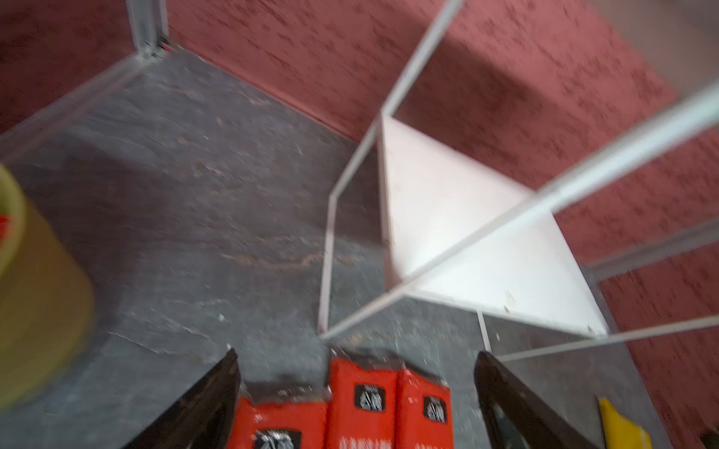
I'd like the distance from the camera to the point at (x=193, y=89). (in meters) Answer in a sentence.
From where the picture was taken, the point at (x=193, y=89) is about 0.396 m away.
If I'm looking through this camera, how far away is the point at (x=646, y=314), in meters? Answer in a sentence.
Looking through the camera, the point at (x=646, y=314) is about 0.644 m away.
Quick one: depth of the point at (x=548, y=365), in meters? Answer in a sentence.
The point at (x=548, y=365) sits 0.457 m from the camera.
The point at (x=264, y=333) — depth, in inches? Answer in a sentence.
Relative to the camera, the point at (x=264, y=333) sits at a depth of 10.9 in.
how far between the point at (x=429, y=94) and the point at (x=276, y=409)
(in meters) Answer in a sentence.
A straight line from the point at (x=429, y=94) to the point at (x=276, y=409) would be 0.484 m long.
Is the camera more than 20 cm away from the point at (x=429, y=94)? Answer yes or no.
yes
